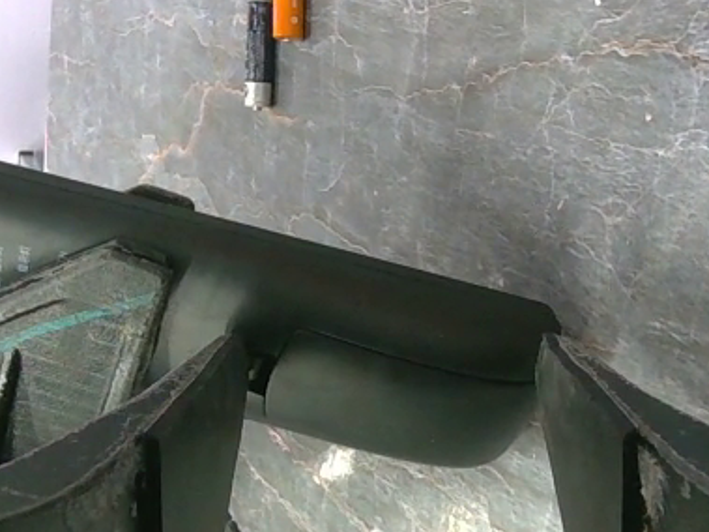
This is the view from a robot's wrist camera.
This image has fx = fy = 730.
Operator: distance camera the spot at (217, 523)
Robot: Approximately 12.7 cm
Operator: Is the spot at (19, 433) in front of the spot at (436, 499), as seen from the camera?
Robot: Yes
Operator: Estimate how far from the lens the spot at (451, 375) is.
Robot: Approximately 14.6 cm
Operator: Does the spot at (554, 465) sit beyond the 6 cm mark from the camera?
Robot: Yes
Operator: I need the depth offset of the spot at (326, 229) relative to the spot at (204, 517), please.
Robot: Approximately 13.3 cm
